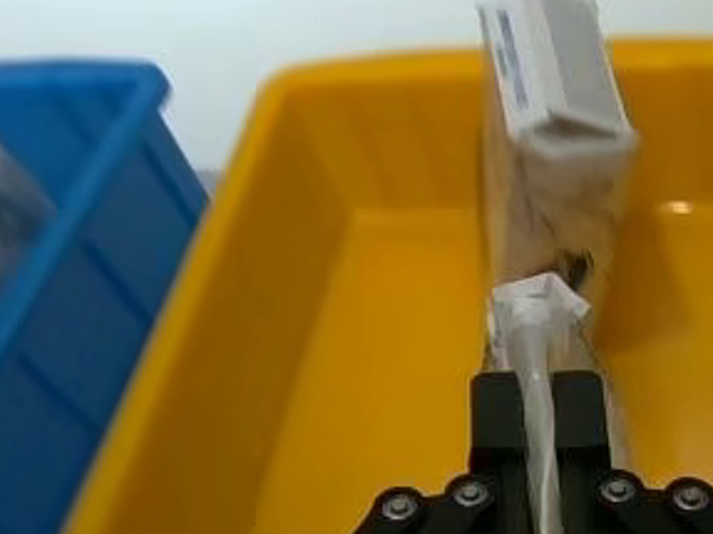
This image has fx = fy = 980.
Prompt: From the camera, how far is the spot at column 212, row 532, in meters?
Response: Approximately 0.302 meters

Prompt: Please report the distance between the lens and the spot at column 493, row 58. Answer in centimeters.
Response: Approximately 26.6 centimeters

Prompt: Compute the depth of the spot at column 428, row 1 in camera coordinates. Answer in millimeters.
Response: Approximately 477 millimeters

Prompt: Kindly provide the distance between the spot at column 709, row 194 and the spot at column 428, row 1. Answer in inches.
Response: Approximately 7.7 inches

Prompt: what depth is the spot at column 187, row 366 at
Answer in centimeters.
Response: Approximately 29.3 centimeters

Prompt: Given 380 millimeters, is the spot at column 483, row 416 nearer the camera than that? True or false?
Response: True

